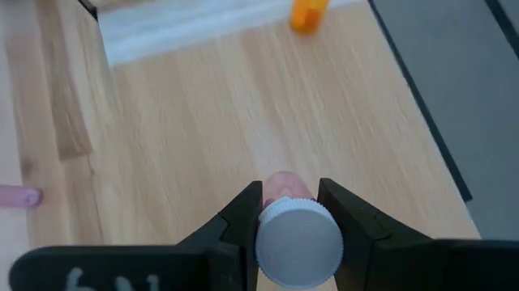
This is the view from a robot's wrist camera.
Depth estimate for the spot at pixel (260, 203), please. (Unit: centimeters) 8.9
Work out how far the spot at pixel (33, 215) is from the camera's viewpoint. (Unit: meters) 0.293
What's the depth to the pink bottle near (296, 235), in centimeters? 7.3
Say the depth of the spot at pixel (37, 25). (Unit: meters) 0.347
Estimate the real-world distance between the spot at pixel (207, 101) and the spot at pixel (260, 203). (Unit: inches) 4.1
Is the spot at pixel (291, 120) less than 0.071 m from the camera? no
